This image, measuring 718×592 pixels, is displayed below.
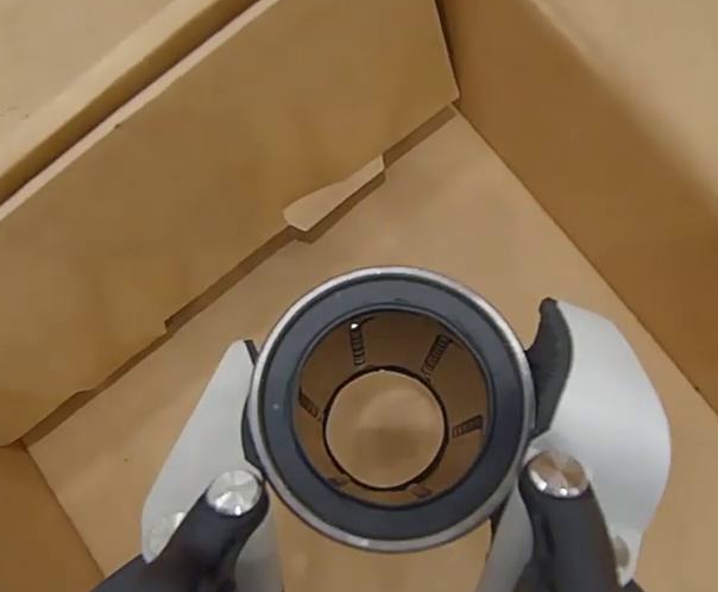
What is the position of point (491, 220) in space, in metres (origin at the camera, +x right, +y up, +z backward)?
(0.044, 0.025, -0.197)

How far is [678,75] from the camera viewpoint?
123 mm

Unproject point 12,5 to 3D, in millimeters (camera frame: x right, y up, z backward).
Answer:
(-144, 120, -242)

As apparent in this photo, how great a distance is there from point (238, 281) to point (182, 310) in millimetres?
23

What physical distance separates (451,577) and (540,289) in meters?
0.10

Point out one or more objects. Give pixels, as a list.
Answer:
- ring-shaped bearing (390,517)

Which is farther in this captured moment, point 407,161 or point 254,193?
point 407,161

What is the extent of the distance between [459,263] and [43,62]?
7.25 inches

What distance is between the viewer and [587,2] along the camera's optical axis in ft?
0.43

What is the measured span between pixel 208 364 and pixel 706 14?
0.17m

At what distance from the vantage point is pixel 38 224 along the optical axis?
0.15 metres

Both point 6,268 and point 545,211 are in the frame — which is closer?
point 6,268

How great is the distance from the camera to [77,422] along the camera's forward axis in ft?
0.68

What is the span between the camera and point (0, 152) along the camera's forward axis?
5.99 inches

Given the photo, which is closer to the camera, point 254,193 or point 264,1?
point 264,1

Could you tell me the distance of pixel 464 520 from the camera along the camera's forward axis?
0.10 meters

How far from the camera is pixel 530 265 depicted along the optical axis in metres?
0.19

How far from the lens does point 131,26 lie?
231mm
